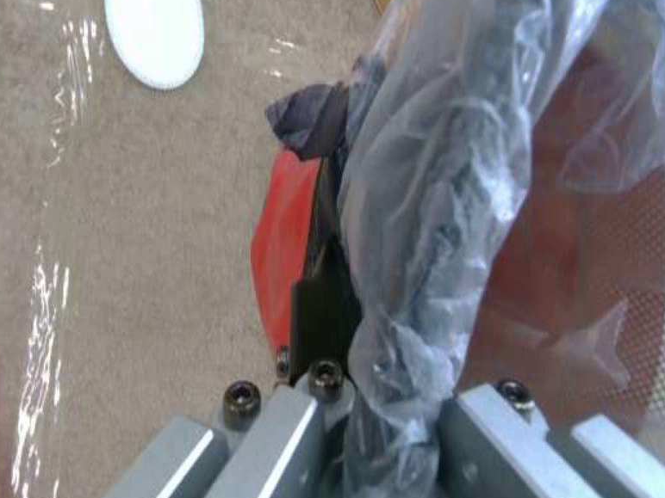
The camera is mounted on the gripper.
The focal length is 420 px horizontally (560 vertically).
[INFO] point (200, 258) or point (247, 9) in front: point (200, 258)
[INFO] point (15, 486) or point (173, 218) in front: point (15, 486)
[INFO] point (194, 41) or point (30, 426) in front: point (30, 426)
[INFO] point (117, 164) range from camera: 45.2 centimetres
